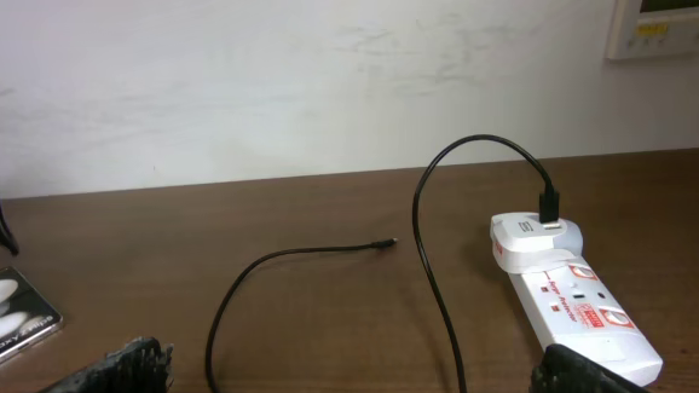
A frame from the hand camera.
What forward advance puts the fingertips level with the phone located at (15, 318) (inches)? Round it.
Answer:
9 inches
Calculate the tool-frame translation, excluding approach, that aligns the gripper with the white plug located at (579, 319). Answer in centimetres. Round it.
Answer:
16 centimetres to the right, 12 centimetres down
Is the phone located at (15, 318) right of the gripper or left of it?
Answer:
left
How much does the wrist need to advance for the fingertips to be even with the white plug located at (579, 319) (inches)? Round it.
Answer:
6 inches
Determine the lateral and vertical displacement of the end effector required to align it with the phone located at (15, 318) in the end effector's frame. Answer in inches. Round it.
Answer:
13 inches to the left, 7 inches down
